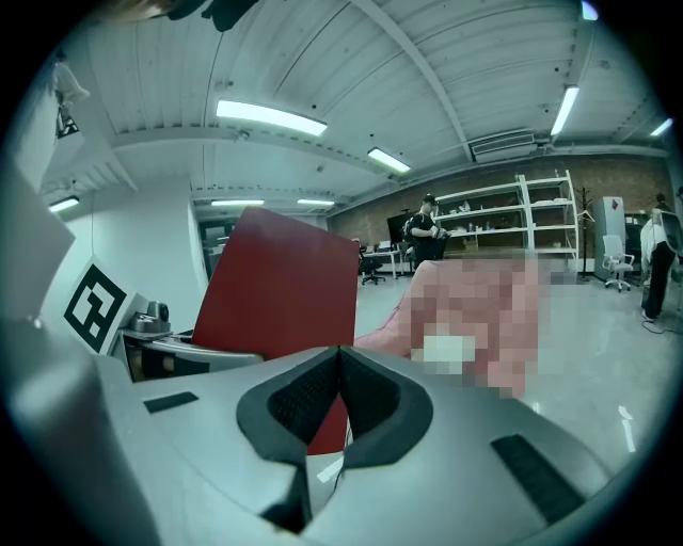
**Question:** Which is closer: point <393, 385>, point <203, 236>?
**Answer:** point <393, 385>

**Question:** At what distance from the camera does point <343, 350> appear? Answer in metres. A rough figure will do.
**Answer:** 0.1 m

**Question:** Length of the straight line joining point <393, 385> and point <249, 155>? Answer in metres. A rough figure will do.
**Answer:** 3.4 m

